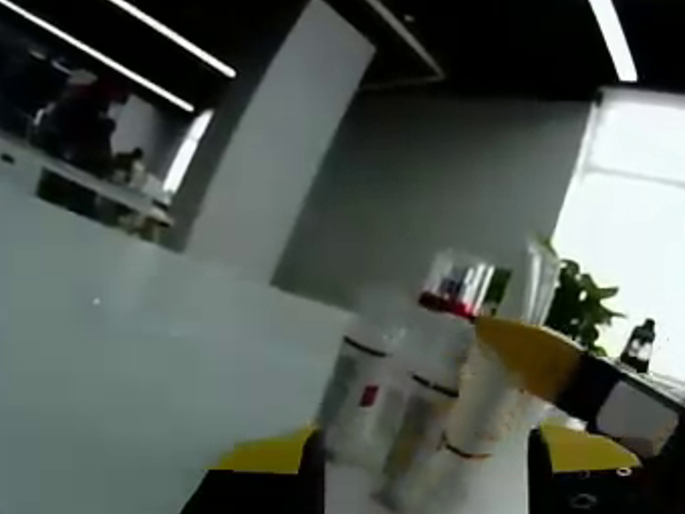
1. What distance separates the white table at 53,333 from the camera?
The camera is separated from the white table at 53,333 by 25.5 cm.
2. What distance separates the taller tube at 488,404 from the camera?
The camera is separated from the taller tube at 488,404 by 27.1 cm.
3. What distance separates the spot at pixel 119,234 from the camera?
The camera is separated from the spot at pixel 119,234 by 81.9 cm.
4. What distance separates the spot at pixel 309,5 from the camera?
The camera is separated from the spot at pixel 309,5 by 264.8 cm.
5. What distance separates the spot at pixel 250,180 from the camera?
The camera is separated from the spot at pixel 250,180 by 275.2 cm.
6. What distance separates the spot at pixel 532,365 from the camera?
The camera is separated from the spot at pixel 532,365 by 17.2 cm.
